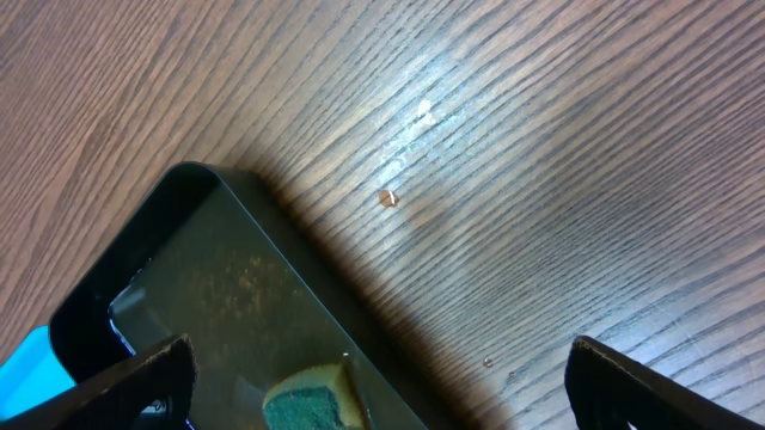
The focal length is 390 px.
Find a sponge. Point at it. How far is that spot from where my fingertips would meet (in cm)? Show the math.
Where the fingertips would meet: at (378, 355), depth ≈ 9.5 cm
Sponge: at (308, 401), depth ≈ 22.1 cm
Ahead = object depth - fingertip depth = 22.1 - 9.5 = 12.6 cm
Right of the fingertips ≈ -4.0 cm
Down from the fingertips ≈ 7.3 cm
Total distance = sqrt(ahead^2 + right^2 + down^2) = sqrt(12.6^2 + (-4.0)^2 + 7.3^2) = 15.1 cm
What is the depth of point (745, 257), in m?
0.17
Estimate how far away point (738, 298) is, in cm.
17.7
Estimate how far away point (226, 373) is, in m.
0.27
